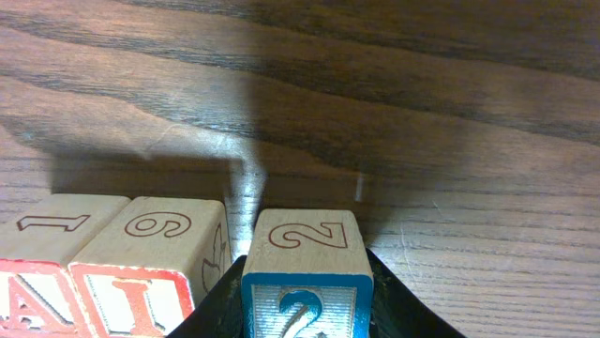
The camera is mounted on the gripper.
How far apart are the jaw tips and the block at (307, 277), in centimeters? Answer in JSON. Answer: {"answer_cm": 2.6}
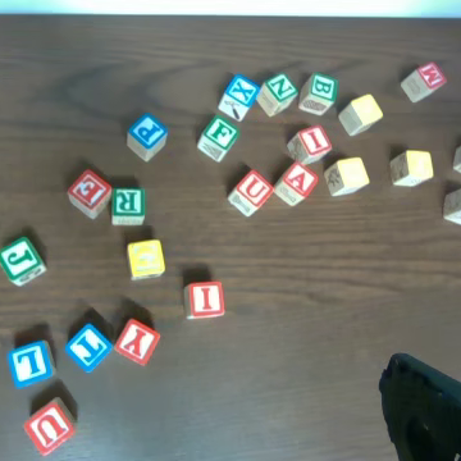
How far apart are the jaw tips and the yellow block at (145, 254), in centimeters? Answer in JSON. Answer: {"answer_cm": 28.7}
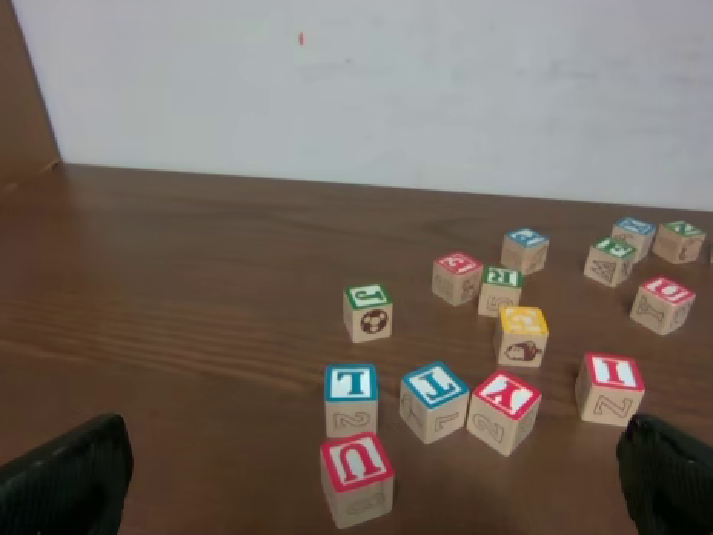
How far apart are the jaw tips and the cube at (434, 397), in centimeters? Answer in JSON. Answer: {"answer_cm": 19.7}
